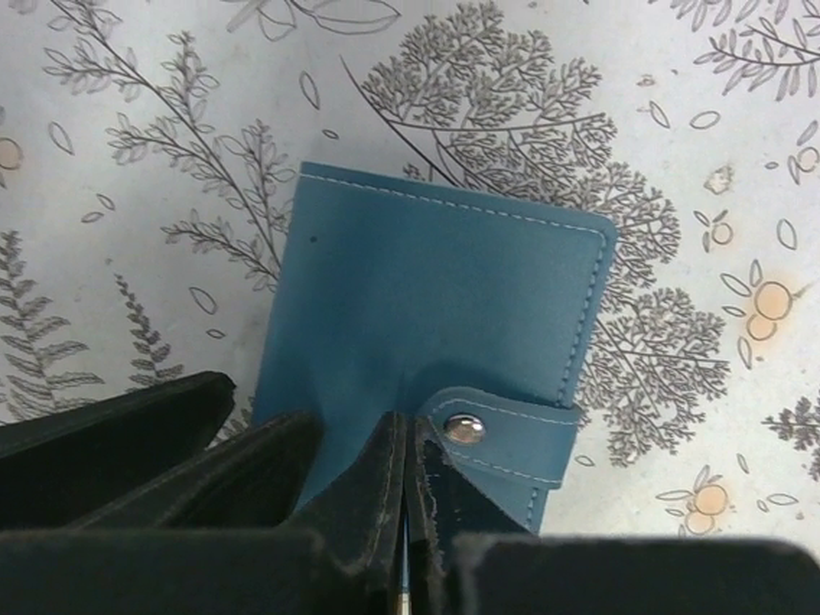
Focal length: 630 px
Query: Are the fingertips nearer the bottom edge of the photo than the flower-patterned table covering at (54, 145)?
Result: yes
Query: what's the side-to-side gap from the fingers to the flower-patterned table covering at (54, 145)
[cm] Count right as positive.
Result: -9
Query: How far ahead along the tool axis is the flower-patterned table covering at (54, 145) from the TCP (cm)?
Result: 6
